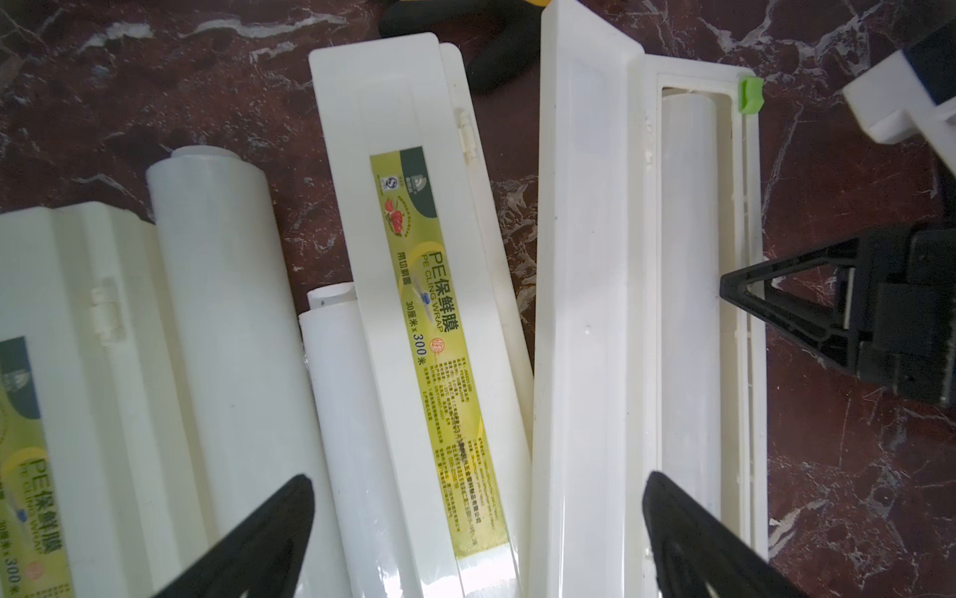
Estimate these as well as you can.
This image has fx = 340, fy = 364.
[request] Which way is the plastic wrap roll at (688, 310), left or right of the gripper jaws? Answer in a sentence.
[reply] In this image, the plastic wrap roll at (688, 310) sits on the gripper's right.
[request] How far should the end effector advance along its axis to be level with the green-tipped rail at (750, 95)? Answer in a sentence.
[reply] Measured along the approach axis, the fingertips are short of the green-tipped rail at (750, 95) by 7.7 inches.
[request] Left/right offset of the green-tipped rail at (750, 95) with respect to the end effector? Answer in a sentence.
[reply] Lining my fingers up with the green-tipped rail at (750, 95) takes a sideways move of 7.3 inches to the right.
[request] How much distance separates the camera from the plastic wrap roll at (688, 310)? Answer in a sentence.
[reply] The plastic wrap roll at (688, 310) lies at roughly 9.0 inches from the camera.
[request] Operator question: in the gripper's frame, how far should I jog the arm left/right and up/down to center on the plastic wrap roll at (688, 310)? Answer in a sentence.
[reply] The sideways and vertical offset from the gripper's axis to the plastic wrap roll at (688, 310) is 5.7 inches to the right and 0.8 inches down.
